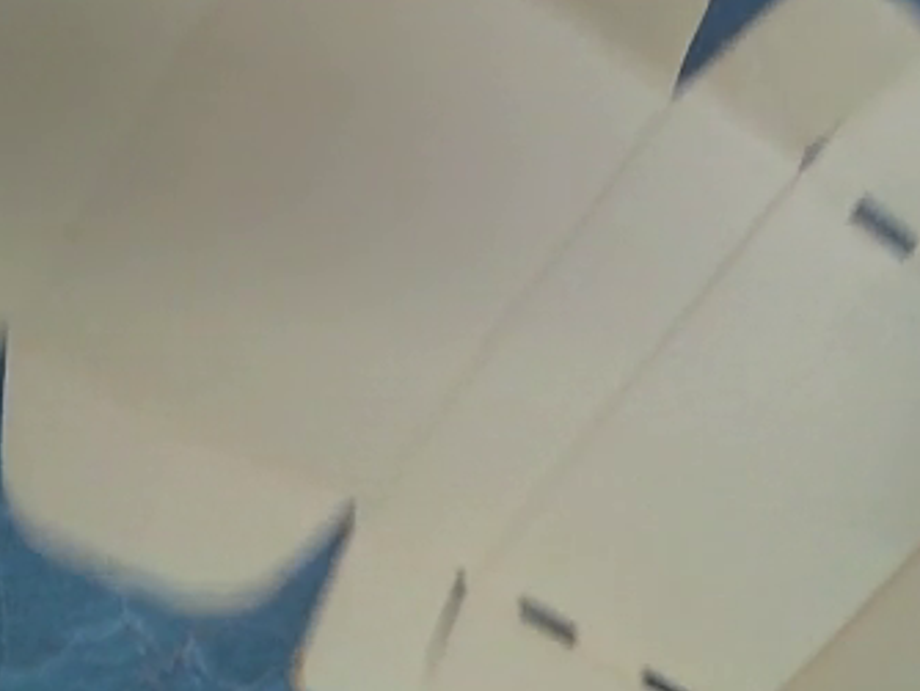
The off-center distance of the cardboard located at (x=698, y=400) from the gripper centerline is 0.057 metres right.
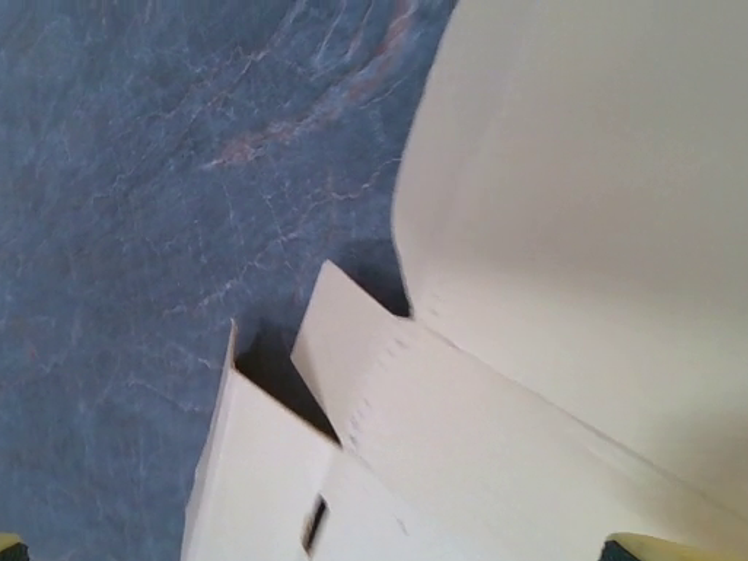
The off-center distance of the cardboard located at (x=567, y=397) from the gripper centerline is 0.053 metres right.
